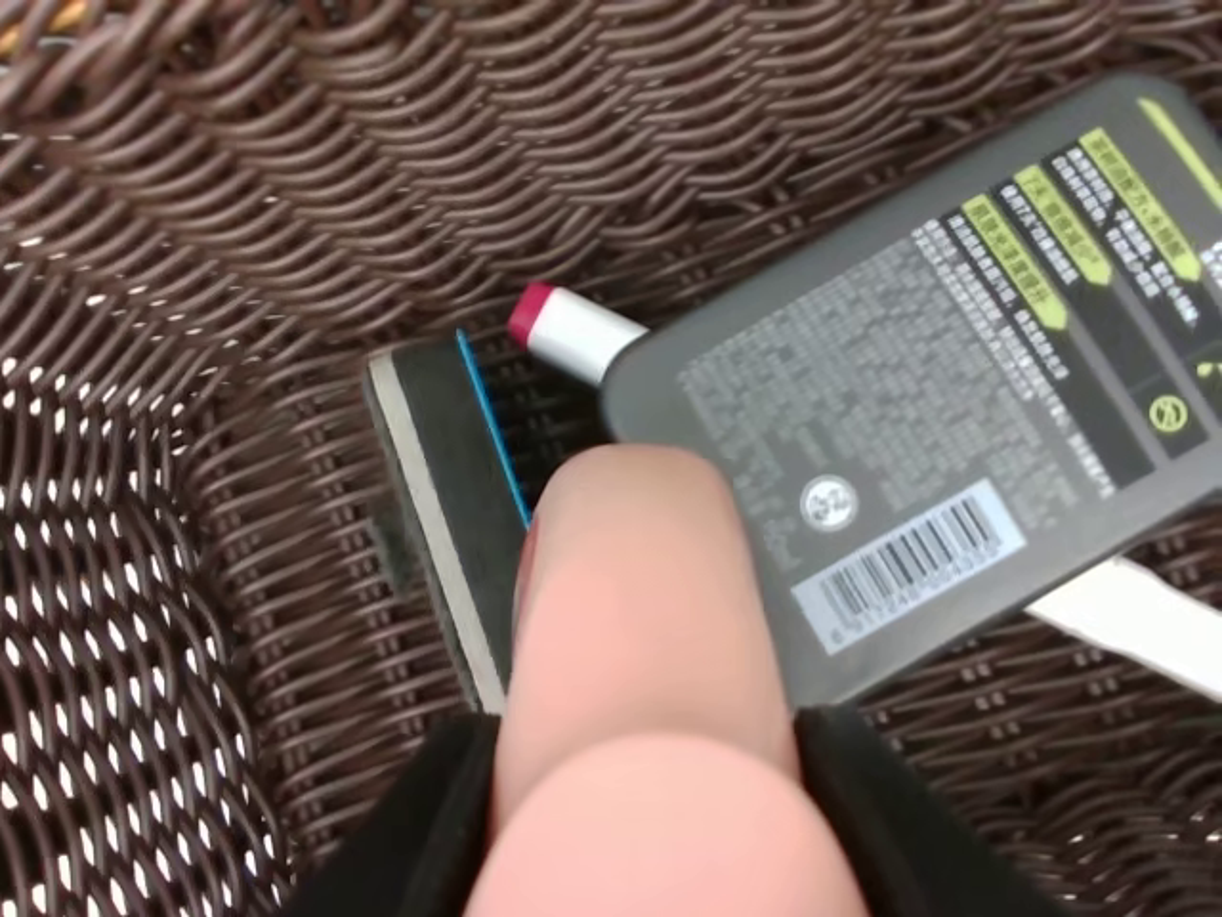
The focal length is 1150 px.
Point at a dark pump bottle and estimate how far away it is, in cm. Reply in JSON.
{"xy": [917, 411], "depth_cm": 16.9}
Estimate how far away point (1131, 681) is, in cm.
21.8
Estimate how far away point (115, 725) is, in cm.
21.5
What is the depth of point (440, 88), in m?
0.181
